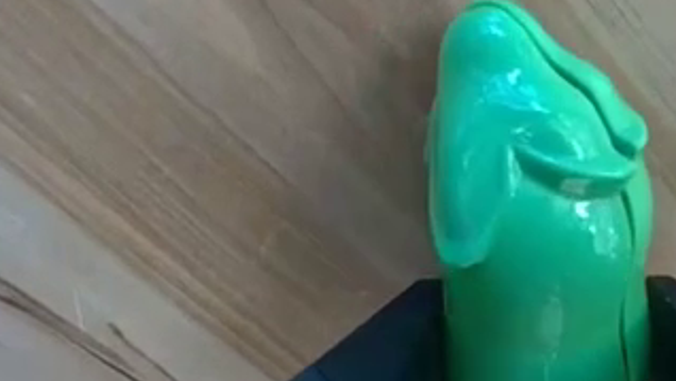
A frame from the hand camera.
Prompt: How far away does pixel (x=598, y=192) sit from the point where this was shot? Spell it out.
Response: eighty-one millimetres

Prompt: How far away does pixel (x=353, y=241) sit from the point where this was shot? Spell it out.
Response: one hundred sixteen millimetres

Prompt: How far away does pixel (x=507, y=365) sit from the point where this was shot? Spell it out.
Response: eighty-nine millimetres

Prompt: How far away does pixel (x=509, y=365) sit from the point where this was shot? Spell it out.
Response: eighty-eight millimetres

Prompt: How far away does pixel (x=92, y=367) sit from the point where this was shot? Spell it out.
Response: one hundred thirty-seven millimetres

Prompt: How far away does pixel (x=224, y=273) sit from the point where this was shot? Spell it out.
Response: one hundred twenty-four millimetres

